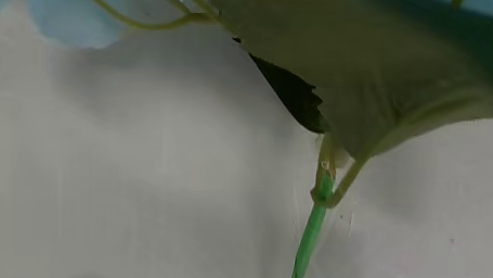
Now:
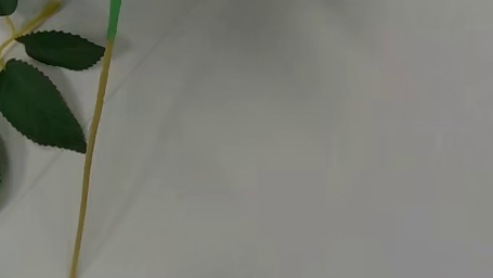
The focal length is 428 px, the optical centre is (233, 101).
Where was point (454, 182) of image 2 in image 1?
out of view
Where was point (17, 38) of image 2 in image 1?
out of view
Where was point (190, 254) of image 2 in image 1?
out of view
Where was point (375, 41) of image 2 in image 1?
out of view
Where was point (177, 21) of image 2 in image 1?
out of view
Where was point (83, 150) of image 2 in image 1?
out of view
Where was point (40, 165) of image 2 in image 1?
out of view
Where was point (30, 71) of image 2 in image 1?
out of view
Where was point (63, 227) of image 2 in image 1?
out of view
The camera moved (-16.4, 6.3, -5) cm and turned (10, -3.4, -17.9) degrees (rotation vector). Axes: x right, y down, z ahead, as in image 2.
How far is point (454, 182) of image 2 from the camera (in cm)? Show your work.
Same point in image 1: out of view, so can't triangulate
Estimated depth ≈ 18.2 cm
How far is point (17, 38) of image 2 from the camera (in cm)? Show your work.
Same point in image 1: out of view, so can't triangulate
Estimated depth ≈ 20.7 cm
